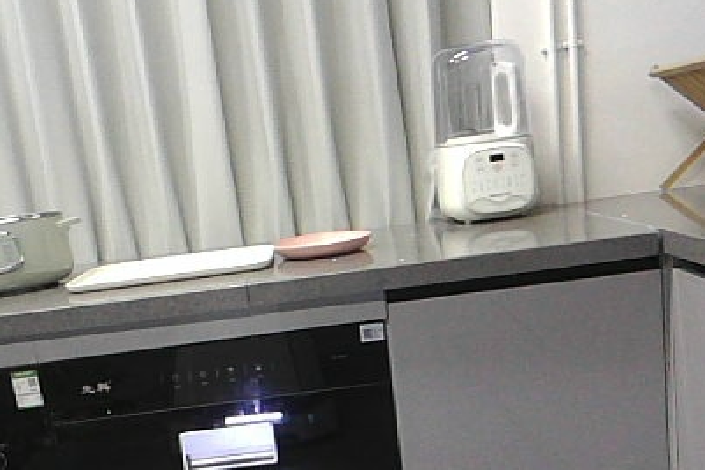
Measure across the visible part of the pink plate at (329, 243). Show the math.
Physical span ≈ 17.9 cm
Opposite edges: (275, 249), (367, 240)
Span in the image = √((367 - 275)² + (249 - 240)²) = 92 px
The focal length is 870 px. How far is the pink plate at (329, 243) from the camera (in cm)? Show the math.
Depth = focal length × physical span / span in the image = 870 × 17.9 / 92 = 169.3 cm
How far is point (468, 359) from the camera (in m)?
1.489
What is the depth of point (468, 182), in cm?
183.0
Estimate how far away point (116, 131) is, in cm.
201.0
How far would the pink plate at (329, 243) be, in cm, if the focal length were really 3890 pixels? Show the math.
Depth = focal length × physical span / span in the image = 3890 × 17.9 / 92 = 756.9 cm
